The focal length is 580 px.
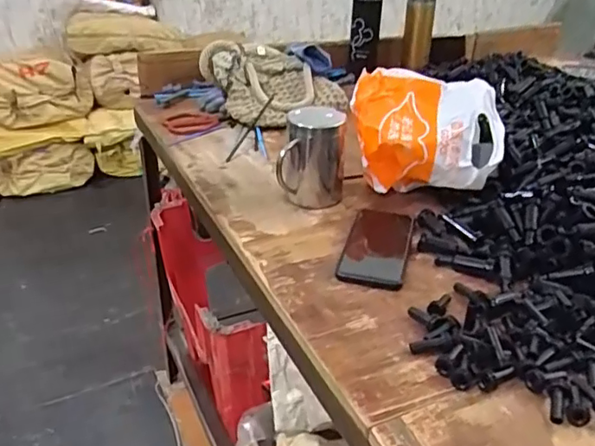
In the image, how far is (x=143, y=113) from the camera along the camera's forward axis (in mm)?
1058

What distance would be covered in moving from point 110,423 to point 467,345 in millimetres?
1054

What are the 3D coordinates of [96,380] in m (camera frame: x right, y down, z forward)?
(-0.503, 0.395, 1.448)

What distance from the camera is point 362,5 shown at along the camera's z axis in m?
1.192

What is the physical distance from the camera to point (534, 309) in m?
0.574

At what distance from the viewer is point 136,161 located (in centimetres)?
229.5

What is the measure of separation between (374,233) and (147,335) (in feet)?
2.887

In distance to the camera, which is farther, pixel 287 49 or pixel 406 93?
pixel 287 49

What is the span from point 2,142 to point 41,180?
0.194 meters

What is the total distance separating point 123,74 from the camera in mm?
2195

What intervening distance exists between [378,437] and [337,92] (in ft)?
2.433

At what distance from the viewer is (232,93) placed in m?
1.040

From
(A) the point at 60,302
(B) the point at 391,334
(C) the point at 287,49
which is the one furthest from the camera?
(A) the point at 60,302

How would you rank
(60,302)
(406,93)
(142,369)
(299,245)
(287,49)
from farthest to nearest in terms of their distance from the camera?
(60,302), (142,369), (287,49), (406,93), (299,245)

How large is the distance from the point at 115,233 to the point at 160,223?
0.948m

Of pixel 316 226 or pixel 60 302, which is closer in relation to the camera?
pixel 316 226

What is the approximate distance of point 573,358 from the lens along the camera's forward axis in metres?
0.523

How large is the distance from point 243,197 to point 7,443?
91.8 cm

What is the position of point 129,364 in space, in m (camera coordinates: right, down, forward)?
(-0.429, 0.361, 1.477)

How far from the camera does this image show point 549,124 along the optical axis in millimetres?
903

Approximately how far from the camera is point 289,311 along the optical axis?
0.590 metres

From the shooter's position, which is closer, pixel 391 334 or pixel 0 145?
pixel 391 334

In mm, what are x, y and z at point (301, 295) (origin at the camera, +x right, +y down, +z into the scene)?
(4, 77, 615)
